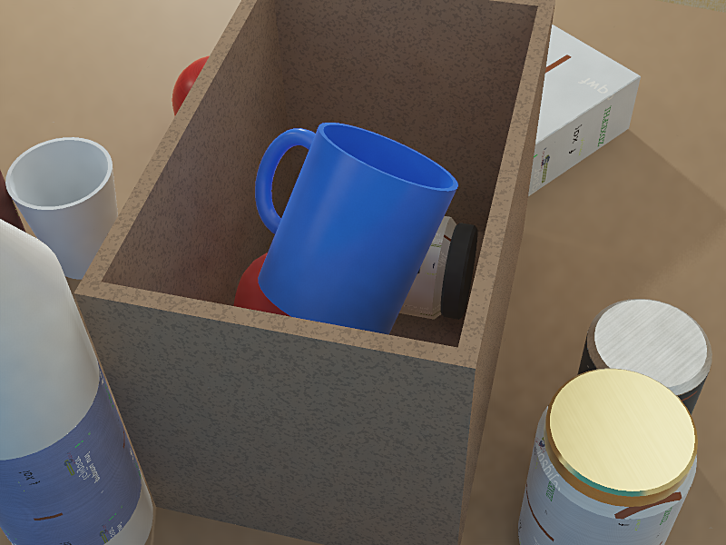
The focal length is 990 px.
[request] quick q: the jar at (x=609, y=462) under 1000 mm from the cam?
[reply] yes
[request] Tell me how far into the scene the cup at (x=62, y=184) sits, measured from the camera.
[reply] 784 mm
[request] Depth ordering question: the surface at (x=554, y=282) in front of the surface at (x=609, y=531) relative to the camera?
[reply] no
